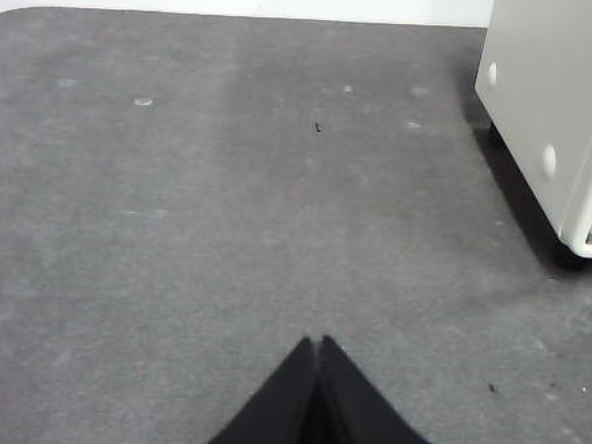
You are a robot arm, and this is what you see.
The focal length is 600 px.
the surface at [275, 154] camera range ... 439mm
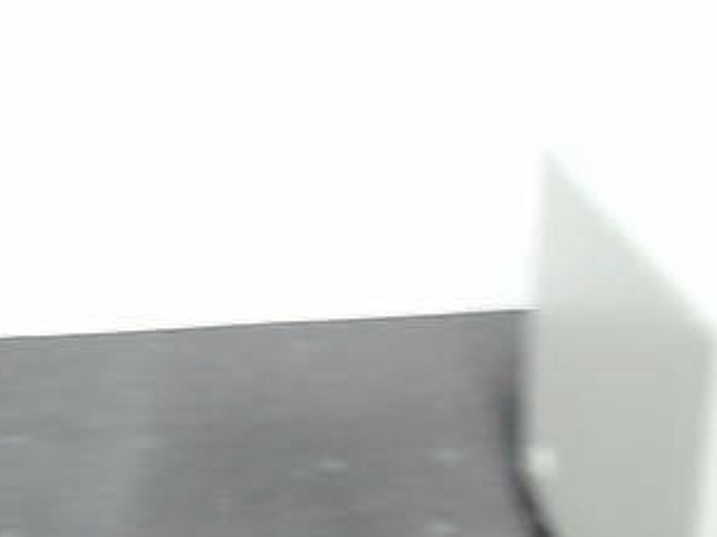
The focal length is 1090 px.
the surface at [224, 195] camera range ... 756mm
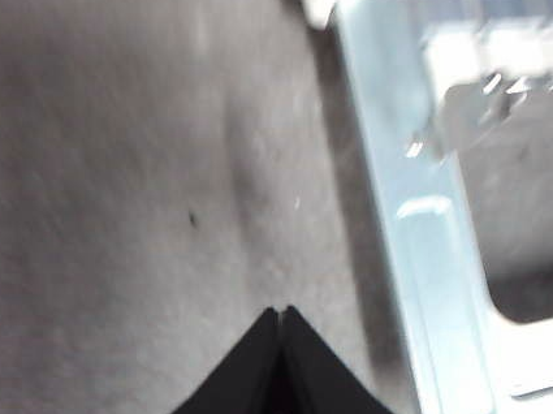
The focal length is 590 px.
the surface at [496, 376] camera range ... 192mm
